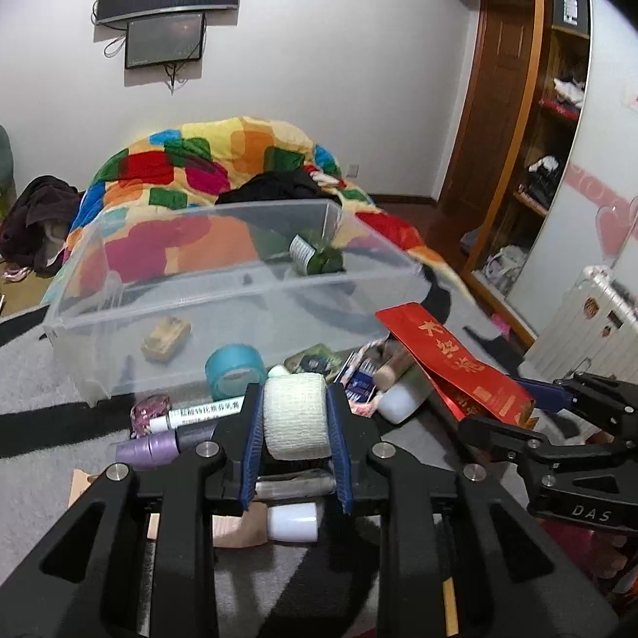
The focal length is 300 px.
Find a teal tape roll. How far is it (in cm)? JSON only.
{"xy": [234, 368], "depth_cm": 17.6}
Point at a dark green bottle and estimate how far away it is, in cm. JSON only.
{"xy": [314, 255], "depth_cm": 29.1}
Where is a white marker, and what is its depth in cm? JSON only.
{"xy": [199, 415], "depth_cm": 16.7}
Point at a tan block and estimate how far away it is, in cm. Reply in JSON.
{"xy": [166, 337], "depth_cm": 16.7}
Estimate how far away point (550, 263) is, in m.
0.95
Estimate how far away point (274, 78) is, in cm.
130.2
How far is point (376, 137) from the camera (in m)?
1.78
